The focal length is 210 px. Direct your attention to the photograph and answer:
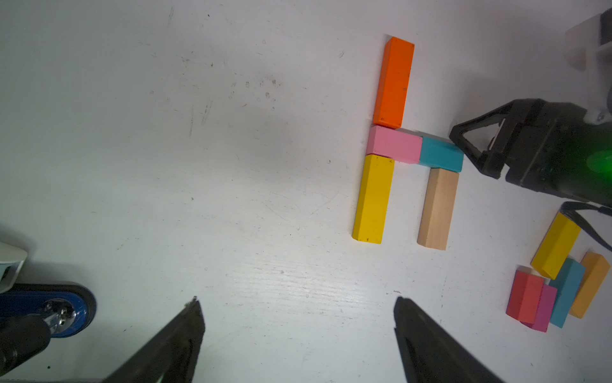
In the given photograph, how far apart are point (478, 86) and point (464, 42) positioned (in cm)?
5.2

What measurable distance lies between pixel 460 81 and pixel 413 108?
7.4cm

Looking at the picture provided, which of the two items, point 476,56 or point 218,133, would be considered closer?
point 218,133

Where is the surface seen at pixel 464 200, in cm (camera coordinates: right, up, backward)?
(20.5, -1.3, -27.1)

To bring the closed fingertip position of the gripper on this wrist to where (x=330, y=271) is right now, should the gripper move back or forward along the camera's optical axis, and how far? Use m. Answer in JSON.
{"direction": "forward", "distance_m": 0.144}

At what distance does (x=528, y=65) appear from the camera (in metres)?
0.283

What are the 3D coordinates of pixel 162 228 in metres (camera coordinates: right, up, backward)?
(-0.135, -0.035, -0.204)

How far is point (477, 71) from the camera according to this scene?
0.268 metres

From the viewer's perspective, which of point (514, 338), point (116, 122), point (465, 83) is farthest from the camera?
point (514, 338)

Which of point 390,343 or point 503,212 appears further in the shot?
point 503,212

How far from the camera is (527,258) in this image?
29.6cm

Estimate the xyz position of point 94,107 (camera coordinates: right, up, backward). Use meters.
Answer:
(-0.186, 0.068, -0.190)

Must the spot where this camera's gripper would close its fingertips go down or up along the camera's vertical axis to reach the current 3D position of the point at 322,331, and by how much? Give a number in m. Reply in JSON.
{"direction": "down", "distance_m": 0.099}

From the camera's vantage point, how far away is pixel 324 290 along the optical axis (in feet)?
0.783

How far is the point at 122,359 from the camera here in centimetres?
20.2

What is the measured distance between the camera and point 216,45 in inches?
8.16

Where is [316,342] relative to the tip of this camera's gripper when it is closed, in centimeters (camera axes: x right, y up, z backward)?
(1.5, -11.0, -14.4)

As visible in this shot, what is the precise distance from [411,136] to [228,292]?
24.8cm

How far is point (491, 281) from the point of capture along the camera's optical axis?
286mm

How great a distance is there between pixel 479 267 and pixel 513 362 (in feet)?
0.483

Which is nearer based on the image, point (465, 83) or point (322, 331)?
point (322, 331)

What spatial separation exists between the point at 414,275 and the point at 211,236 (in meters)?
0.238

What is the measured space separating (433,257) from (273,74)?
273 millimetres

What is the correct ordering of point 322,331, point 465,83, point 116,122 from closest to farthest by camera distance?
point 116,122, point 322,331, point 465,83

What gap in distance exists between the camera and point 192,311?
0.086m

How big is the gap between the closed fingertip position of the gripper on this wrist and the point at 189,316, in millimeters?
46

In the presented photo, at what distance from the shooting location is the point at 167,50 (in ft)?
0.654
